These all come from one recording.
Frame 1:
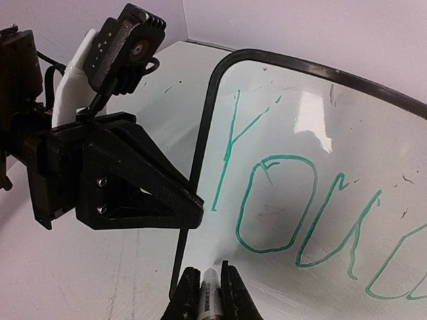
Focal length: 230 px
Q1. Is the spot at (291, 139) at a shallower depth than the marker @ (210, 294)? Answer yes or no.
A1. no

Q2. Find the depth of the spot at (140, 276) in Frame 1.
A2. 0.219 metres

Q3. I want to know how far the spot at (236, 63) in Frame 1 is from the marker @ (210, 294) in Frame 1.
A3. 0.099 metres

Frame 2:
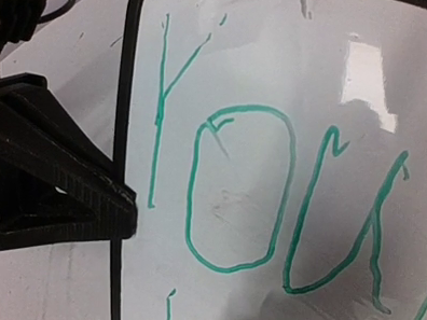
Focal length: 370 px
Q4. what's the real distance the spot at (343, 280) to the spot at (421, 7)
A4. 0.078 metres

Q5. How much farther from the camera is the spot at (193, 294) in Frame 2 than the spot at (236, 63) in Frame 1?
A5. 0.030 metres

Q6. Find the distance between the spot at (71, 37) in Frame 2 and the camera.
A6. 0.457 metres

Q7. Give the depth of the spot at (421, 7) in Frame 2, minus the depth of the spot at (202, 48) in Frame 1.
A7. -0.462 metres

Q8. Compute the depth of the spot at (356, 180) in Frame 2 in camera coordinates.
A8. 0.093 metres

